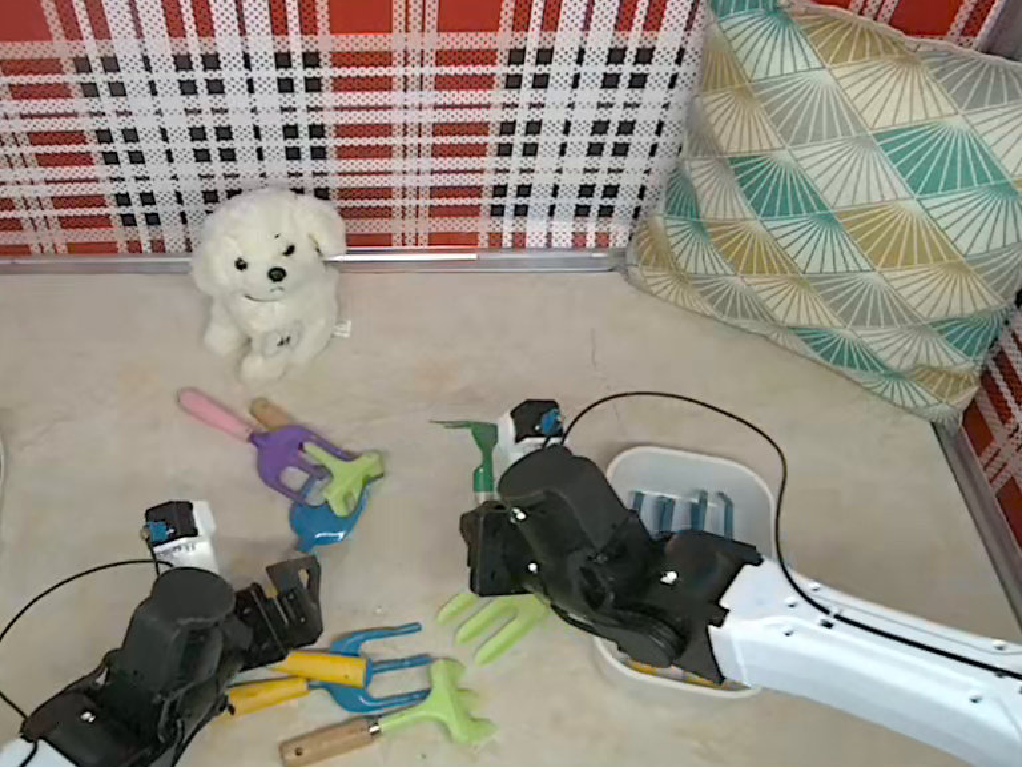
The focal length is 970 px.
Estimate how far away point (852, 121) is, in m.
0.915
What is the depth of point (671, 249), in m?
1.124
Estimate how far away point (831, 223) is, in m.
0.958
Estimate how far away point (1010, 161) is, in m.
0.857
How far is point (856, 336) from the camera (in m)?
1.017
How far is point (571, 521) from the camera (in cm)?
61.2
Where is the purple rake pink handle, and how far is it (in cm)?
(286, 464), 103.8 cm
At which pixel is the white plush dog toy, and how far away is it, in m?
(264, 261), 0.988 m
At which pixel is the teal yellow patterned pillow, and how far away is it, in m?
(854, 203), 0.937 m
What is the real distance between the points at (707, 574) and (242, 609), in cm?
35.1
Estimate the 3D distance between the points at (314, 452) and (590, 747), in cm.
39.3
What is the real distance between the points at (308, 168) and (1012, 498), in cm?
87.2
